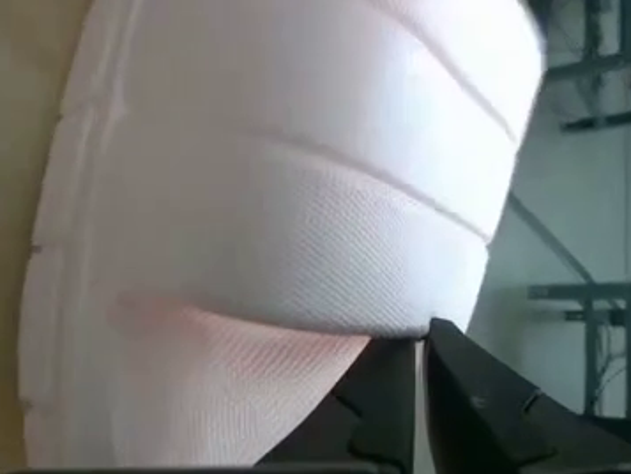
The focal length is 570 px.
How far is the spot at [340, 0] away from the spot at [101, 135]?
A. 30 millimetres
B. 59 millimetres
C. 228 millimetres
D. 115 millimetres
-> B
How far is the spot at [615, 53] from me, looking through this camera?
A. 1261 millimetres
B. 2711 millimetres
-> B
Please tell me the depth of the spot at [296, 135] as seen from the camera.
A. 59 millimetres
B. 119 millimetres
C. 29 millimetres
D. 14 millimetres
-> B
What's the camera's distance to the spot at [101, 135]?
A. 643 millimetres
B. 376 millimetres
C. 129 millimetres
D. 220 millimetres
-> C
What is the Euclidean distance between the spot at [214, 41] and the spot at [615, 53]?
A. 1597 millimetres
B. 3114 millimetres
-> B
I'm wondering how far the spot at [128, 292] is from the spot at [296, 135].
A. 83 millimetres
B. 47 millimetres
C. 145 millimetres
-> B
